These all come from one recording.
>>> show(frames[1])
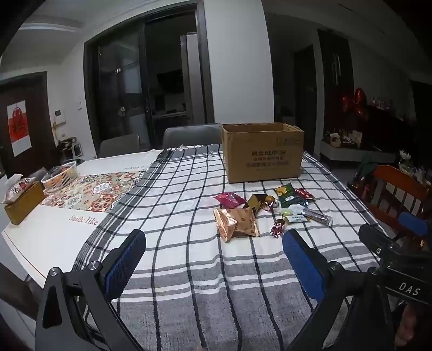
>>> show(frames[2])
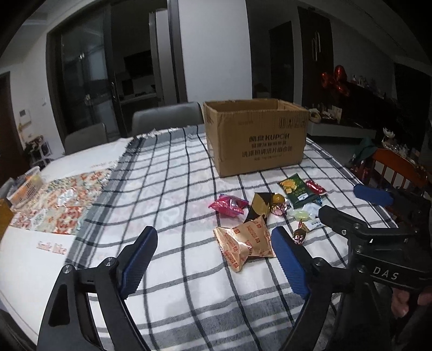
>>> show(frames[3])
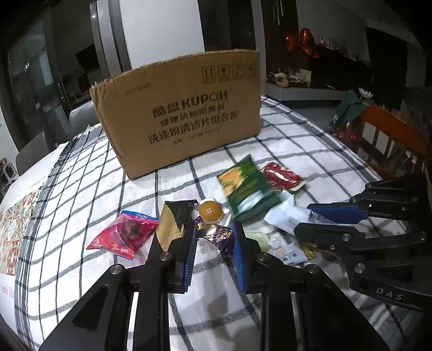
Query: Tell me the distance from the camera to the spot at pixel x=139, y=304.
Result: Approximately 0.048 m.
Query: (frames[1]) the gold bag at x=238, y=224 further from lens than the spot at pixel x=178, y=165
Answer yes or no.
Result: No.
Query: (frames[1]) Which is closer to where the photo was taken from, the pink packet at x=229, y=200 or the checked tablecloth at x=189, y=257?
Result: The checked tablecloth is nearer the lens.
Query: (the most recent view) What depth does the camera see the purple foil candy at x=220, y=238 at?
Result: Its depth is about 0.120 m.
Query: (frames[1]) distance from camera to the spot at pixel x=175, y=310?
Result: 0.180 m, roughly.
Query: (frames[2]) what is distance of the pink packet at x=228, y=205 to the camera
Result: Somewhere near 0.266 m.
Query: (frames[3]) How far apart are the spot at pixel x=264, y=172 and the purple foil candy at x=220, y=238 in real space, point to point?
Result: I get 0.113 m.
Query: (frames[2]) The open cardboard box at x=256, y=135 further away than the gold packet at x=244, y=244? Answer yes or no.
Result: Yes.
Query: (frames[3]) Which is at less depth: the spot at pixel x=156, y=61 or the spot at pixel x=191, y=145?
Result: The spot at pixel x=191, y=145, it seems.
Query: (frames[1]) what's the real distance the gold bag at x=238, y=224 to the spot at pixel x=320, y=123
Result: About 2.821 m apart.
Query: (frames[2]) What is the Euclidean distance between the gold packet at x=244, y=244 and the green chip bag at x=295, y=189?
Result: I'd say 0.176 m.
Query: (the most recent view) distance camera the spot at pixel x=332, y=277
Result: Its depth is about 0.109 m.
